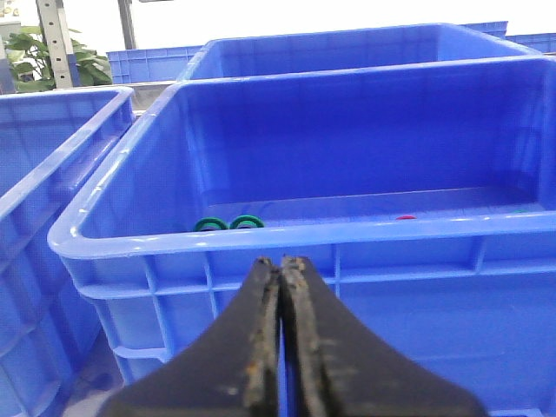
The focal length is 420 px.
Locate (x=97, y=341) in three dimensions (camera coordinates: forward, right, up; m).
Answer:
(0.347, -0.146, -0.123)

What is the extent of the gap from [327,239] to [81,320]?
0.233 meters

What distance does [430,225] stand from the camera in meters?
0.203

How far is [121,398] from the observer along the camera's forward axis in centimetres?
5.6

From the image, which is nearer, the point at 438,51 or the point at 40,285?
the point at 40,285

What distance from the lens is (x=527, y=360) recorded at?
0.817 feet

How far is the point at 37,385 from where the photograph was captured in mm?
282

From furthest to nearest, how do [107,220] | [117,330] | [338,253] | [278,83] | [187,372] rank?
[278,83] > [107,220] > [117,330] > [338,253] > [187,372]

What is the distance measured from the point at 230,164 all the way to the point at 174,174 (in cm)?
11.4

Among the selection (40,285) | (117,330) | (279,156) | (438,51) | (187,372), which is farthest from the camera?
(438,51)

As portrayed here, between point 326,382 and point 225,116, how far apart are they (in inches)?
17.64

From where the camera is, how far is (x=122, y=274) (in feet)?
0.699

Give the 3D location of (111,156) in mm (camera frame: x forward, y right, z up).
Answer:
(305, -119, 23)

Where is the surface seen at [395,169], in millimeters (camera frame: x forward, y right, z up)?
(526, 144, 24)

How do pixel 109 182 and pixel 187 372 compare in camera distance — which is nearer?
pixel 187 372

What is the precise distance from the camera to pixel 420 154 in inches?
20.33

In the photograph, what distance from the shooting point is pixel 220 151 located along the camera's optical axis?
51.2 centimetres

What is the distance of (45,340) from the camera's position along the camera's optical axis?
28.9 cm

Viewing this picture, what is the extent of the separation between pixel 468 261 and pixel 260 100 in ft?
1.064

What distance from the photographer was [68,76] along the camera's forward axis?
4.291 ft

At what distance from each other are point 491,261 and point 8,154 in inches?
20.78

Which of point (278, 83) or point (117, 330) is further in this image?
point (278, 83)

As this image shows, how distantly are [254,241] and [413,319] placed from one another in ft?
0.327
